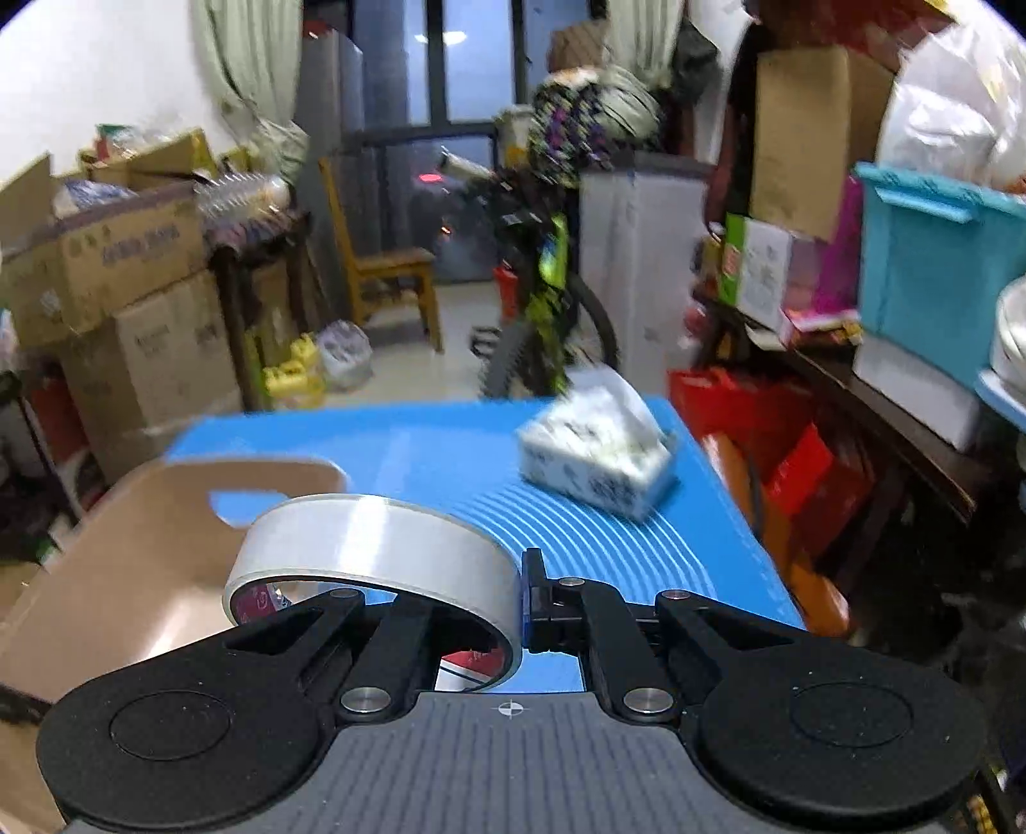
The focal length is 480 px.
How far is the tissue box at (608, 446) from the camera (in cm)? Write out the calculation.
True size ~ 11.3 cm
Edges: (564, 495), (646, 404)
Size in the image = sqrt((646 - 564)**2 + (495 - 404)**2) = 122 px
Distance from the camera = focal length * true size / size in the image = 480 * 11.3 / 122 = 44.5 cm
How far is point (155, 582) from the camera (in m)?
0.30
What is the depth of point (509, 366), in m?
0.70
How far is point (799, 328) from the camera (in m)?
0.74
